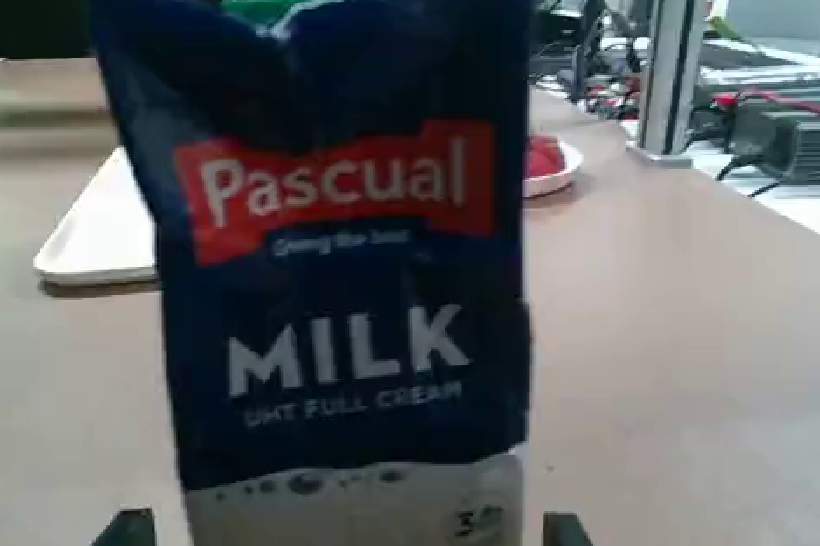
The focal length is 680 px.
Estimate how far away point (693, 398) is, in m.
0.332
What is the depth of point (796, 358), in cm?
36.3
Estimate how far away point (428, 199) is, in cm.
11.3
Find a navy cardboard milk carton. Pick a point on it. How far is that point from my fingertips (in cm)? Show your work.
Where the fingertips would meet: pixel (354, 520), depth ~ 15.6 cm
Navy cardboard milk carton: pixel (335, 300), depth ~ 11.8 cm
Ahead = object depth - fingertip depth = 11.8 - 15.6 = -3.8 cm
Right of the fingertips ~ -0.1 cm
Down from the fingertips ~ -5.2 cm
Total distance = sqrt(ahead**2 + right**2 + down**2) = sqrt((-3.8)**2 + (-0.1)**2 + (-5.2)**2) = 6.4 cm
